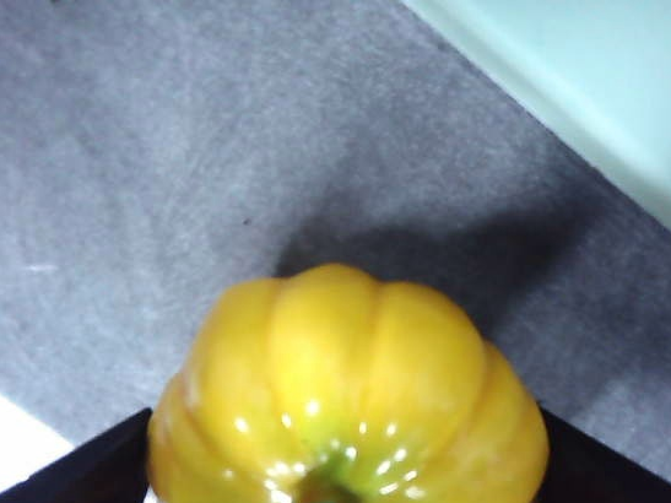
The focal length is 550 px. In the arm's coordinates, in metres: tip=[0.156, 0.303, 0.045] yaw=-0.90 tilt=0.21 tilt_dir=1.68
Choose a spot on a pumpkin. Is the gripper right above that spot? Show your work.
Pumpkin: at (342, 369)
Going straight down, the gripper lands at: (344, 425)
Offset right in the picture ≈ 0.003 m
Offset up in the picture ≈ 0.025 m
Picture right, in the arm's axes = (cos(yaw), sin(yaw)) = (cos(-0.90), sin(-0.90)) = (0.622, -0.783)
Picture up, in the arm's axes = (-sin(yaw), cos(yaw)) = (0.783, 0.622)
Move = offset right × picture right + offset up × picture up = 0.003 × (0.622, -0.783) + 0.025 × (0.783, 0.622) = (0.021, 0.013) m
New position = tip + move = (0.156, 0.303) + (0.021, 0.013) = (0.177, 0.316) m
Distance to move = √(0.021² + 0.013²) = 0.025 m
Lined up (within 0.02 m)? 0.025 ≥ 0.02, so no
